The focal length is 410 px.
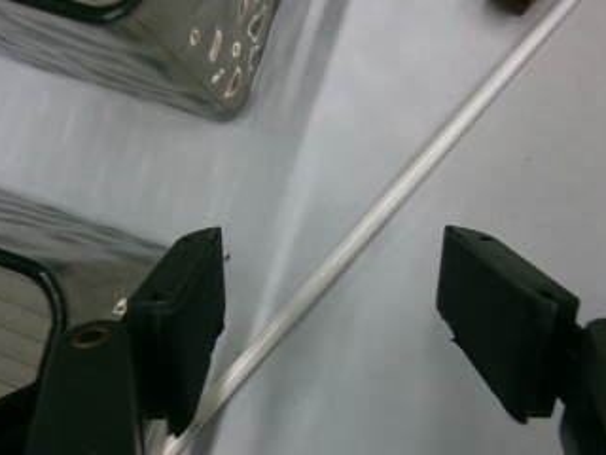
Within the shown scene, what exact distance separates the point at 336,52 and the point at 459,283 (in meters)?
0.096

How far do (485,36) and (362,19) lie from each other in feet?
0.140

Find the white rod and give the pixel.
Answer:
[374,218]

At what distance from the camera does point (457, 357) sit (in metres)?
0.141

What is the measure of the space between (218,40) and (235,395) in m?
0.119

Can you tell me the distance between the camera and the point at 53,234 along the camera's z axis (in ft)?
0.379

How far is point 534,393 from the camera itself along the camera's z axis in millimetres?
72

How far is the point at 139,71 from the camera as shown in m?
0.108

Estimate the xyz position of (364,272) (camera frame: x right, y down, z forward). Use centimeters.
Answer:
(2.2, 1.6, 14.5)

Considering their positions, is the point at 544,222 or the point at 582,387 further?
the point at 544,222

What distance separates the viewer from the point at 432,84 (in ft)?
0.468

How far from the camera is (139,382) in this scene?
6.2cm

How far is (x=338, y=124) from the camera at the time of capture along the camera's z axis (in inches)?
5.78

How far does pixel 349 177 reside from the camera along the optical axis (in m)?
0.146

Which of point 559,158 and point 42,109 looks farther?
point 42,109

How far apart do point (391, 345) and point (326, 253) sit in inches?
1.55

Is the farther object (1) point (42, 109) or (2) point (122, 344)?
(1) point (42, 109)

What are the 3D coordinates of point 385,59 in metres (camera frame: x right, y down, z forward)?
(0.029, -0.059, 0.145)
